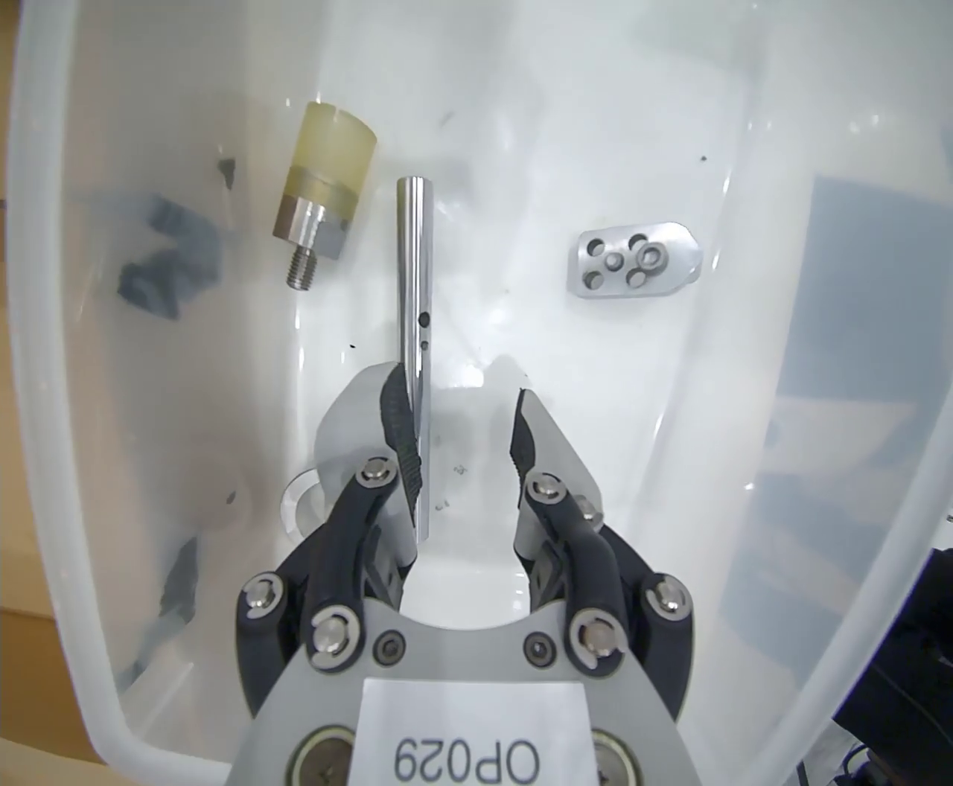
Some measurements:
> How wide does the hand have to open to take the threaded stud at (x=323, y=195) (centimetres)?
2.3 centimetres
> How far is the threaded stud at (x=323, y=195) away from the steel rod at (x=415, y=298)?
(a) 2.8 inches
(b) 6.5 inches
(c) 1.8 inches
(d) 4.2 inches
c
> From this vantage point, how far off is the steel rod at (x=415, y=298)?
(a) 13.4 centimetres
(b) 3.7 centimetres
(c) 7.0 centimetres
a
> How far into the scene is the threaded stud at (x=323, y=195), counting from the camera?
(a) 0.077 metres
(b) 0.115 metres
b
